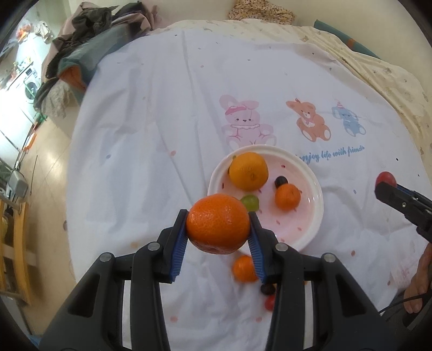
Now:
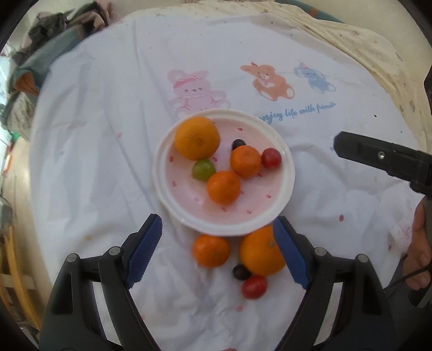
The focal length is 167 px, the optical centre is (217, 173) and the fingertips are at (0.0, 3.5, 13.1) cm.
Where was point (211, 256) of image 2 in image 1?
[249, 274]
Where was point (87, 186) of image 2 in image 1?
[138, 197]
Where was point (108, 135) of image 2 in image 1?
[161, 150]
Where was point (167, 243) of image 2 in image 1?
[212, 258]
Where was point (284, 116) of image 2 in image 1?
[320, 158]
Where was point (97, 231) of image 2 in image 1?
[145, 240]
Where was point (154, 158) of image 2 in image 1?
[208, 182]
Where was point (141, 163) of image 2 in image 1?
[195, 185]
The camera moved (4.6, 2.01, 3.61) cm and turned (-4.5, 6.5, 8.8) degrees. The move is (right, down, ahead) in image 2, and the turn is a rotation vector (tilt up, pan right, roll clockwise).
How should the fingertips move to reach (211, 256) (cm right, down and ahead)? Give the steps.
In image 1: (249, 274)
Lens distortion: too large to triangulate
Depth: about 16.6 cm
Right of the camera: about -0.6 cm
Down from the camera: about 9.1 cm
Offset = (right, down, depth) - fingertips = (-0.6, 9.1, 16.6) - (0.0, 3.5, 13.1) = (-0.6, 5.6, 3.5) cm
If I closed now, would that point be between the fingertips? no
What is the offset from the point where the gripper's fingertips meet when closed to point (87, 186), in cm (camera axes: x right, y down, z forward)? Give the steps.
In image 1: (138, 197)
Lens distortion: too large to triangulate
Depth: about 18.9 cm
Right of the camera: about -18.9 cm
Down from the camera: about 2.0 cm
Offset = (right, down, depth) - fingertips = (-18.9, 2.0, 18.9) - (0.0, 3.5, 13.1) = (-18.9, -1.5, 5.8) cm
If I closed now, would that point be between the fingertips? no
